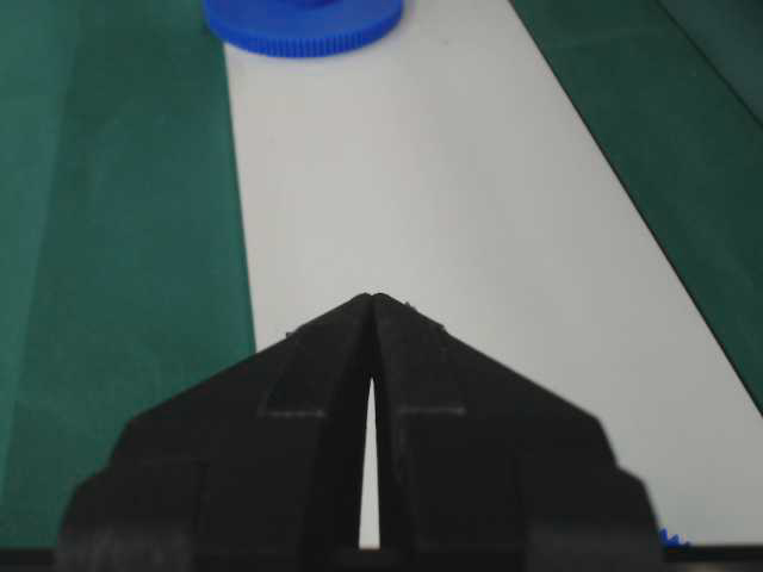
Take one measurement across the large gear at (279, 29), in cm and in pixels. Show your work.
Physical size ≈ 12.8 cm
Opposite edges: (210, 29), (392, 29)
Size in pixels = 392 - 210 = 182 px
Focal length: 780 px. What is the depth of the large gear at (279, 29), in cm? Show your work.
Depth = focal length · physical size / size in pixels = 780 · 12.8 / 182 = 54.9 cm
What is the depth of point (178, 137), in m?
0.476
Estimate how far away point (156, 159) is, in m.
0.463
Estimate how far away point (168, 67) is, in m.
0.526
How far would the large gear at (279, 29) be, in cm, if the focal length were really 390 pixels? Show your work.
Depth = focal length · physical size / size in pixels = 390 · 12.8 / 182 = 27.4 cm
